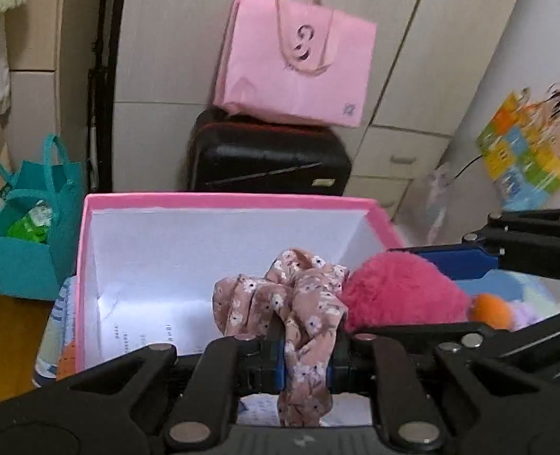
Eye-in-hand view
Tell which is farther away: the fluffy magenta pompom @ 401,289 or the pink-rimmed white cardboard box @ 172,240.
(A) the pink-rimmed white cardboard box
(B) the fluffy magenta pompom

A

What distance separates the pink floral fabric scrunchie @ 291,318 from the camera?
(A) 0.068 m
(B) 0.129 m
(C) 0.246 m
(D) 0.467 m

B

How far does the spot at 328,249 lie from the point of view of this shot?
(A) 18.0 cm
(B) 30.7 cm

B

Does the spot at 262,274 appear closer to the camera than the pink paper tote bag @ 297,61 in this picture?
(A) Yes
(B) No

A

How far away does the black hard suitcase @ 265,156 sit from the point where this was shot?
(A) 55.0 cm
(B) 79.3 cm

B

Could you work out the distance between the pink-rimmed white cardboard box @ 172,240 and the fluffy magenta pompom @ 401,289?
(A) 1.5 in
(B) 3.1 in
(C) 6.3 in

C

